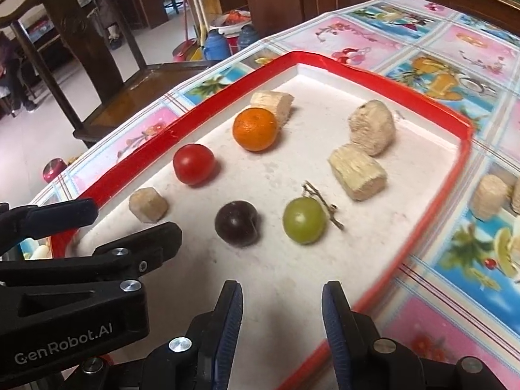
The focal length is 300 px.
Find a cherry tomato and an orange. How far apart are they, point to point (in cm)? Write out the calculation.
Cherry tomato: at (193, 160), depth: about 20.4 cm
Orange: at (255, 127), depth: about 21.3 cm
Gap across the image: about 5.0 cm
Depth gap = 21.3 - 20.4 = 0.9 cm
Straight-line distance = sqrt(gap across the image^2 + depth gap^2) = sqrt(5.0^2 + 0.9^2) = 5.1 cm
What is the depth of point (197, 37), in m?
1.897
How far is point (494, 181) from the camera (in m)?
0.162
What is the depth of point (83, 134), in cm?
77.2
